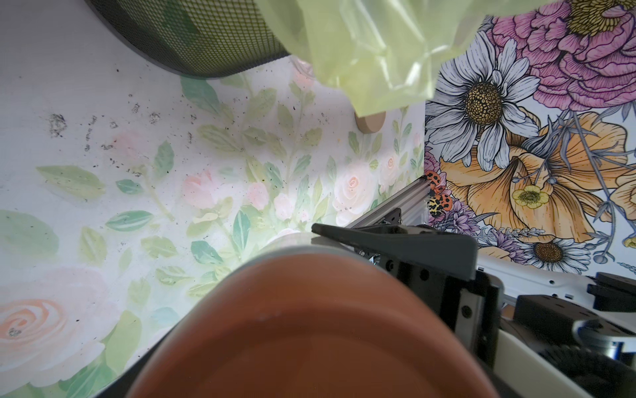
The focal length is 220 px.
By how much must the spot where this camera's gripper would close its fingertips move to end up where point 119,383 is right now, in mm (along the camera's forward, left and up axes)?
(-37, 50, 4)

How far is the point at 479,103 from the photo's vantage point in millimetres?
596

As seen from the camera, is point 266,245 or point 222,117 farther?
point 266,245

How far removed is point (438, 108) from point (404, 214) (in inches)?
12.54

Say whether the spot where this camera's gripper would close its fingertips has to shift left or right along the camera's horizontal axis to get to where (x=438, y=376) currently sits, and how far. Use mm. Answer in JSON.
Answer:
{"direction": "right", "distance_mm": 32}

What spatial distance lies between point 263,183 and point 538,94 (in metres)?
0.657

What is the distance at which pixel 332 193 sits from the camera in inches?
16.80

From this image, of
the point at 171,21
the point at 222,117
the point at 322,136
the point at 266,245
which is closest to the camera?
the point at 171,21

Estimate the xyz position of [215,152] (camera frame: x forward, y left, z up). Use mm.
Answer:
(274, 117, 46)

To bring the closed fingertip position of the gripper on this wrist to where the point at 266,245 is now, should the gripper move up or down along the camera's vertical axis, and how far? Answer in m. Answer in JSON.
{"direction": "down", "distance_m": 0.025}

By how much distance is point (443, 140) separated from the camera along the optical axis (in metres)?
0.682

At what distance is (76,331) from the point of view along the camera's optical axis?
21.2 centimetres

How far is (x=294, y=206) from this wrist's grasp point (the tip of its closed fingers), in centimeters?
27.6

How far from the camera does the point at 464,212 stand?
2.305 feet

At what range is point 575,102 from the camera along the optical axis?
480 millimetres

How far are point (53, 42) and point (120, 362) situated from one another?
0.290m

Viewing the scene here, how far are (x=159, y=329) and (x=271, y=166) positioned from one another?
0.755 ft

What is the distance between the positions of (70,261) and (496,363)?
327mm

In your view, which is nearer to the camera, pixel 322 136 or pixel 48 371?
pixel 48 371

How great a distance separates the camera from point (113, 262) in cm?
22.3

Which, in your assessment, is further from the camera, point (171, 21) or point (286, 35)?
point (171, 21)

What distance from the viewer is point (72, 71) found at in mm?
188

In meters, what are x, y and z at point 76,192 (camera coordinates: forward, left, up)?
(0.199, 0.210, 0.000)

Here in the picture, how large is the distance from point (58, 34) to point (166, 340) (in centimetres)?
25.3

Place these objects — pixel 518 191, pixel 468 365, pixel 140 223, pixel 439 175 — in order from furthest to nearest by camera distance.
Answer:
pixel 439 175 → pixel 518 191 → pixel 140 223 → pixel 468 365

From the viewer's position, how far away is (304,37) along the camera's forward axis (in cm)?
6.6

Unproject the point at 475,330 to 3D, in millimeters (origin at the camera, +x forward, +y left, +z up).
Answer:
(112, -83, -65)
